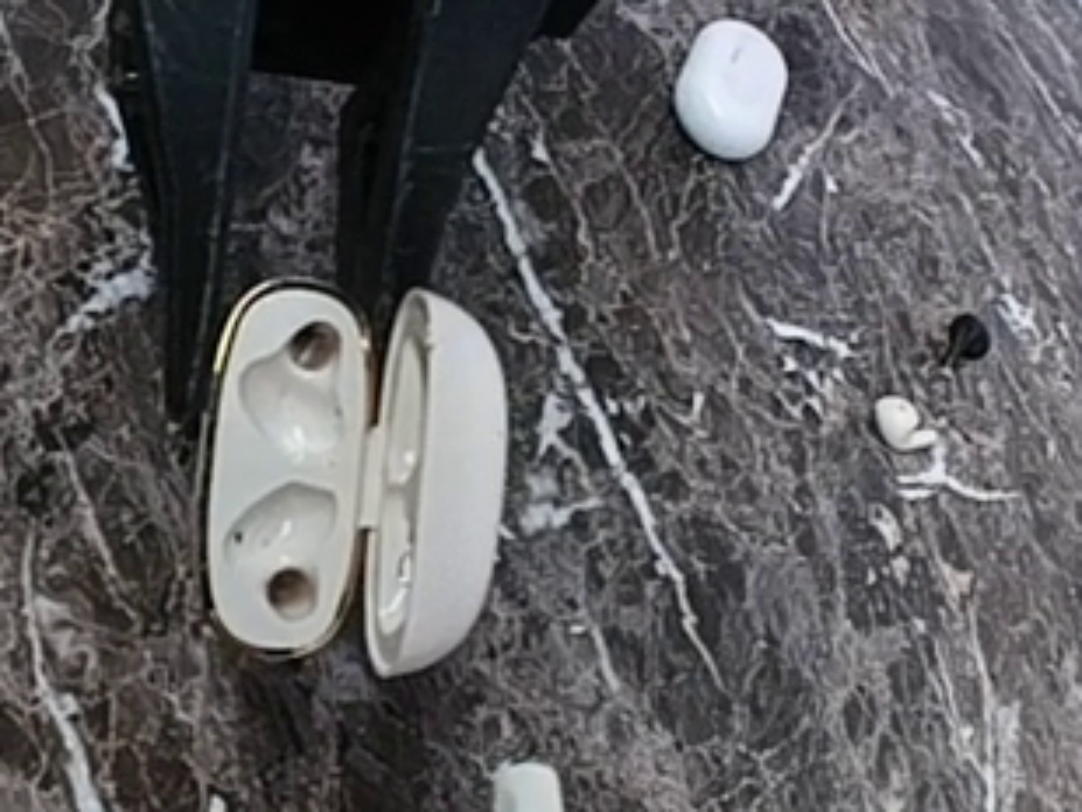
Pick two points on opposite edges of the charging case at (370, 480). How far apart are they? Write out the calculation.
Physical size: about 4.1 cm
Endpoints: (209, 471), (503, 488)
Size in the image = sqrt((503 - 209)^2 + (488 - 471)^2) = 294 px
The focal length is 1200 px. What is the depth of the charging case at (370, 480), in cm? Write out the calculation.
Distance from the camera = focal length * physical size / size in the image = 1200 * 4.1 / 294 = 16.7 cm
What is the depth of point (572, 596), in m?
0.308
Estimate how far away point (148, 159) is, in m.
0.178
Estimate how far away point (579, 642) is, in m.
0.302
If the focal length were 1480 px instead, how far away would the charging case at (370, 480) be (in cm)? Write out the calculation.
Distance from the camera = focal length * physical size / size in the image = 1480 * 4.1 / 294 = 20.6 cm
